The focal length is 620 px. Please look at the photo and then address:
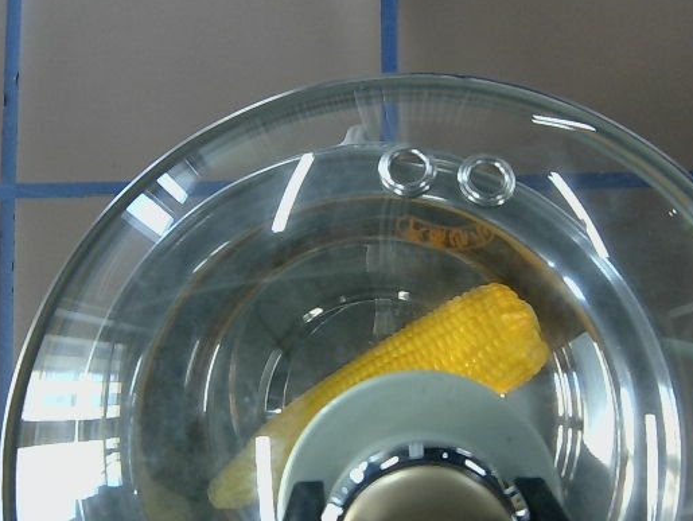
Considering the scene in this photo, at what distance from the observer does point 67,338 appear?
7.64 inches

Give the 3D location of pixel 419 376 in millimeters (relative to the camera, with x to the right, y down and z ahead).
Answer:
(18, 28, 150)

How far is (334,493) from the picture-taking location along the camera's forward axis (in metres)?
0.13

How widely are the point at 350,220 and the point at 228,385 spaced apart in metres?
0.07

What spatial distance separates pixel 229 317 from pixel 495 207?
0.10 meters

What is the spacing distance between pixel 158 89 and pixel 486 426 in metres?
0.34

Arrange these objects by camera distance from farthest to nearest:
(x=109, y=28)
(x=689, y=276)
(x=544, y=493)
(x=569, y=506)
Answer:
(x=109, y=28) > (x=569, y=506) > (x=689, y=276) > (x=544, y=493)

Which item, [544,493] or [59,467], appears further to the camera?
[59,467]

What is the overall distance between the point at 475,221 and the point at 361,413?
88mm

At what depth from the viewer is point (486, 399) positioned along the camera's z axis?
0.15 m

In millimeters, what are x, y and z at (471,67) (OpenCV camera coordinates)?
(79, -121, 393)

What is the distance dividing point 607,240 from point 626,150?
0.098 feet

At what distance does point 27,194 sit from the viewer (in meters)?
0.41

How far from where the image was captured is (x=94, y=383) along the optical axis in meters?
0.20

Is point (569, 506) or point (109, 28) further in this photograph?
point (109, 28)

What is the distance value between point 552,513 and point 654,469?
0.285 feet

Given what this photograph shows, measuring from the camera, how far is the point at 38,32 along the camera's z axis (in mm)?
420

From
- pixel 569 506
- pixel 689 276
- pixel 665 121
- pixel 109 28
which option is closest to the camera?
pixel 689 276

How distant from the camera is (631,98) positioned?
38.2 centimetres

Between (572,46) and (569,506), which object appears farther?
(572,46)

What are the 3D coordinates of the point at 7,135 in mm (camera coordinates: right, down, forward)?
(-219, -81, 415)

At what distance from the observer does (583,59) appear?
38.7cm

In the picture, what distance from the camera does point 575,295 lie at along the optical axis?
0.21 metres
